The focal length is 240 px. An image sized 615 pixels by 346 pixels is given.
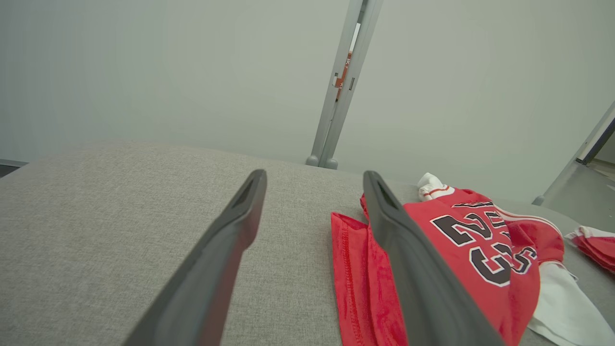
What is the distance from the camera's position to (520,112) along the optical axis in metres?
0.758

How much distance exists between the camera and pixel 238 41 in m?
0.582

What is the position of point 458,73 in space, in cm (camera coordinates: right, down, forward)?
(44.2, -26.9, 67.4)

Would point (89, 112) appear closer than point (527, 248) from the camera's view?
No

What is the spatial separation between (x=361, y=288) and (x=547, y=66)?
3.076ft

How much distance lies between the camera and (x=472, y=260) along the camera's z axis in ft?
0.775

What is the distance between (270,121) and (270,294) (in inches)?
21.84

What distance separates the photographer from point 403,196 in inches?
15.95

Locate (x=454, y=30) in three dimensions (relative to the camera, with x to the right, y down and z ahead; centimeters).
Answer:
(39.6, -36.2, 61.5)

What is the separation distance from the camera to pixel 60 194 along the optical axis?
0.245m

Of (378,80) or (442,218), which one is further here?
(378,80)

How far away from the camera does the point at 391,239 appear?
0.076 meters

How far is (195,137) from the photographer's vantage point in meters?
0.695

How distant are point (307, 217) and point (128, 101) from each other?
2.089ft

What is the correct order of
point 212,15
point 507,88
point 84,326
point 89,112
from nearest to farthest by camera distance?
point 84,326 → point 212,15 → point 89,112 → point 507,88

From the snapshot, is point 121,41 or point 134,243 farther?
point 121,41

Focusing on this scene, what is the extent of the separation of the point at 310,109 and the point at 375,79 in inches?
7.97

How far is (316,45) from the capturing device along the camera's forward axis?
1.982ft

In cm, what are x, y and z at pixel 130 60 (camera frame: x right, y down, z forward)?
(-44.6, -26.6, 57.7)

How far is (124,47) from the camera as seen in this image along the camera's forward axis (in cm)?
56.1

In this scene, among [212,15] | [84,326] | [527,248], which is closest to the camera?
[84,326]

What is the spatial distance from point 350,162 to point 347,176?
0.361m

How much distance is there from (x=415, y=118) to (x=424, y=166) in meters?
0.190
